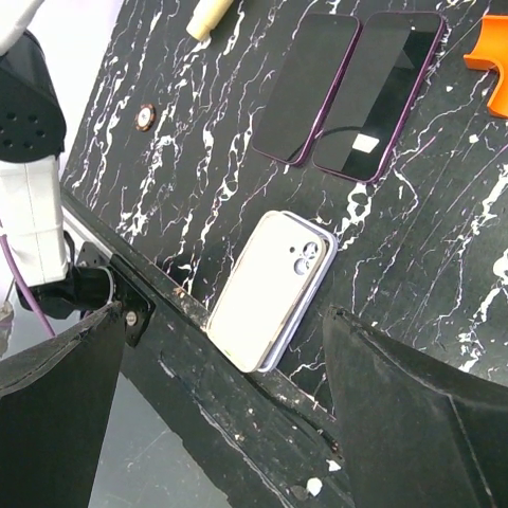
Input: How big is the gap between the gripper tips and the purple phone case located at column 322, row 115?
Output: 31.3 centimeters.
Input: How big is the gap between the gripper tips and the beige case located at column 276, row 265?
Output: 25.7 centimeters.
Input: How big is the gap between the gripper tips and the slim purple phone located at column 319, row 53?
Output: 35.9 centimeters.
